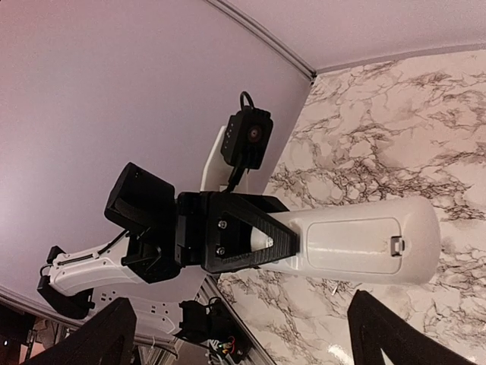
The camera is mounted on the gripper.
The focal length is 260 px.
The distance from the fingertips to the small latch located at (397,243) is 76 millimetres.
